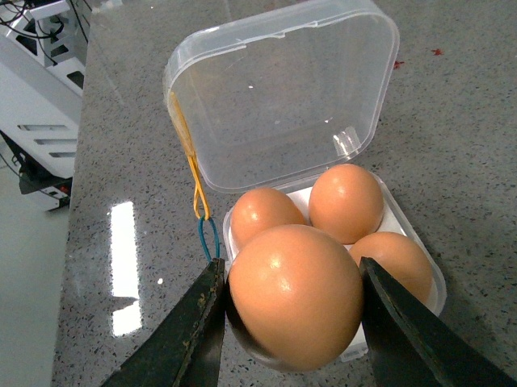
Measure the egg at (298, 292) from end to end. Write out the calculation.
Real size ≈ 3.8 cm
Edges: (262, 232), (336, 356)
Apparent size = sqrt((336 - 262)^2 + (356 - 232)^2) = 144 px
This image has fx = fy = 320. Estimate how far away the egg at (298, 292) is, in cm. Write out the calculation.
Distance = focal length * real size / apparent size = 320 * 3.8 / 144 = 8.4 cm
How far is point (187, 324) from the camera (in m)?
0.07
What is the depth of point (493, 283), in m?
0.18
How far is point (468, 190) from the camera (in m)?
0.22
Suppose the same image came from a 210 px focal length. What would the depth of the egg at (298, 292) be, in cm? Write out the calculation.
Distance = focal length * real size / apparent size = 210 * 3.8 / 144 = 5.5 cm
